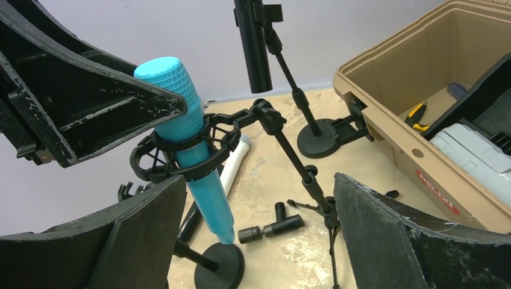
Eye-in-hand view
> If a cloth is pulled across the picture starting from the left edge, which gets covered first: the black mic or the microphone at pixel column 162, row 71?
the microphone
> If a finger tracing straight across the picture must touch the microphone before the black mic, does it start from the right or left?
left
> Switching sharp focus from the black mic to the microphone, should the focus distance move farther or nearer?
nearer
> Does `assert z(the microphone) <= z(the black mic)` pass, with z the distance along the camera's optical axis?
yes
